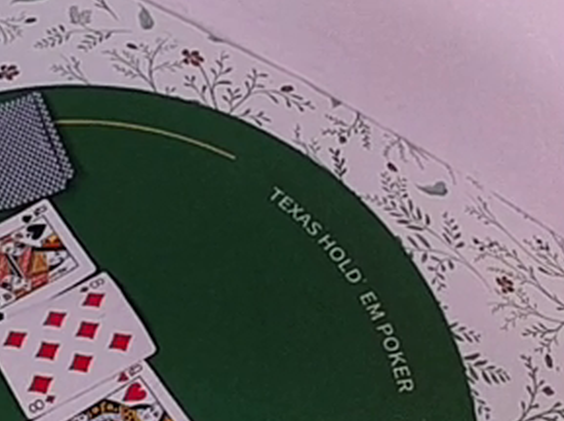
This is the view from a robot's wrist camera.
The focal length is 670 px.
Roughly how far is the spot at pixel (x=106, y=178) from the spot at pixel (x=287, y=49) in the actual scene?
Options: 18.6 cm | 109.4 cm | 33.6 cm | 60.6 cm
18.6 cm
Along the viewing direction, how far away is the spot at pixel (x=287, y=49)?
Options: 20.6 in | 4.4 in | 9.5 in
20.6 in
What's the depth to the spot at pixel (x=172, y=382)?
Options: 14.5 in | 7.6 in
14.5 in
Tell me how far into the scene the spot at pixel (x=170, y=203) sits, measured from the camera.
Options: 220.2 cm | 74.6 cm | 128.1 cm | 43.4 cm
43.4 cm
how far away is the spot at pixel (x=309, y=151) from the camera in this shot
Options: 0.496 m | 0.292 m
0.496 m
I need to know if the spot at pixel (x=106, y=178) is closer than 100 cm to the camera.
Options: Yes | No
Yes
